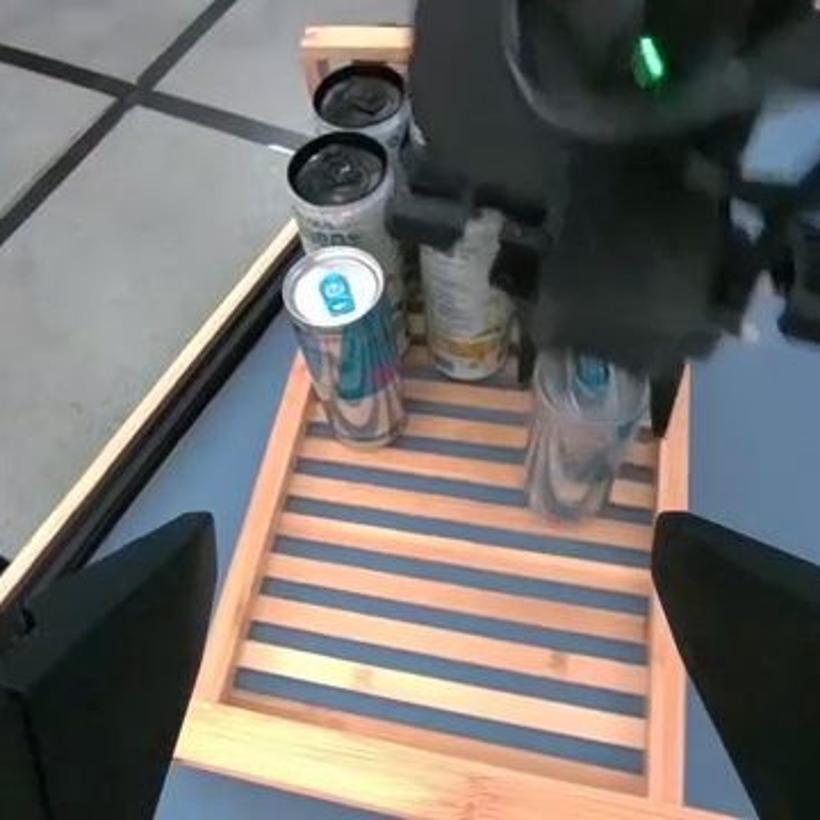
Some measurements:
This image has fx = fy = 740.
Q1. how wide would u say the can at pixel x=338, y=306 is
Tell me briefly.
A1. 1.9 inches

